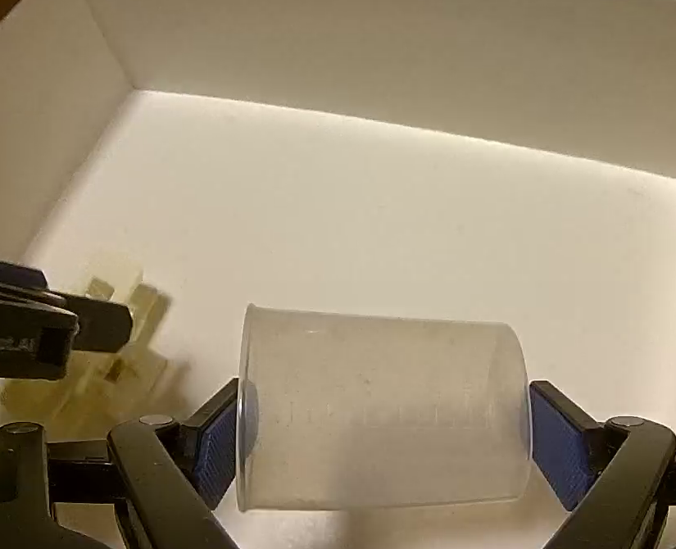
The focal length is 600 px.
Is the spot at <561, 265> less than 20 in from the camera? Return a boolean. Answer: True
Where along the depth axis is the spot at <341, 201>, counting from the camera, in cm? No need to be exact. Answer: Approx. 29 cm.
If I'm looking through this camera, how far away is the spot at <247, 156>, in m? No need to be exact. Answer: Approx. 0.32 m.
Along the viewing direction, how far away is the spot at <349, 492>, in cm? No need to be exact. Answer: Approx. 12 cm.
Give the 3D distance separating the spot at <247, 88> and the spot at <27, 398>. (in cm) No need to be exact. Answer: Approx. 20 cm.
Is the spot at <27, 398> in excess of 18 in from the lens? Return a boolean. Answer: False
